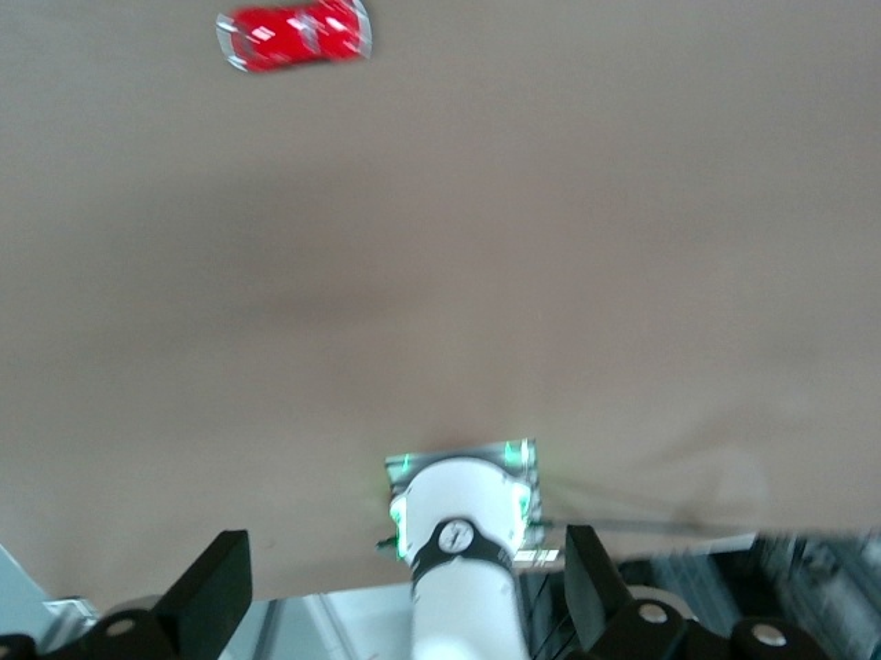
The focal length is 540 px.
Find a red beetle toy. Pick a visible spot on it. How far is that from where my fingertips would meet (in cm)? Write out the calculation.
Where the fingertips would meet: at (411, 537), depth ≈ 16.4 cm
Red beetle toy: at (262, 40), depth ≈ 42.8 cm
Ahead = object depth − fingertip depth = 42.8 − 16.4 = 26.4 cm
Right of the fingertips ≈ -13.7 cm
Down from the fingertips ≈ -30.2 cm
Straight-line distance = √(ahead² + right² + down²) = √(26.4² + (-13.7)² + (-30.2)²) = 42.4 cm
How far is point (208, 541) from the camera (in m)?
0.759
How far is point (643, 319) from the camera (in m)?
0.584
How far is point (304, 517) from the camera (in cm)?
74.0
